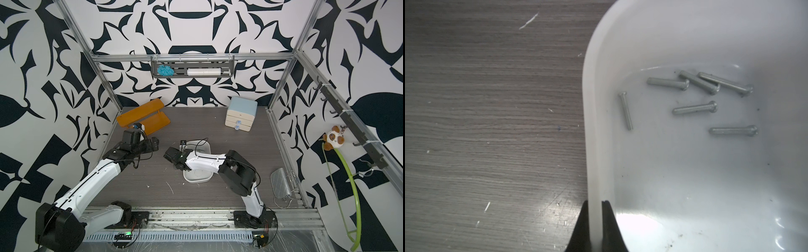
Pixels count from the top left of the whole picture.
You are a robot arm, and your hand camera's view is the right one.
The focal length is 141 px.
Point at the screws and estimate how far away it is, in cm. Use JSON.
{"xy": [694, 108], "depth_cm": 12.4}
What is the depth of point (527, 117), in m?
0.14
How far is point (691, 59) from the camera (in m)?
0.12
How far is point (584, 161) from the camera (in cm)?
13.2
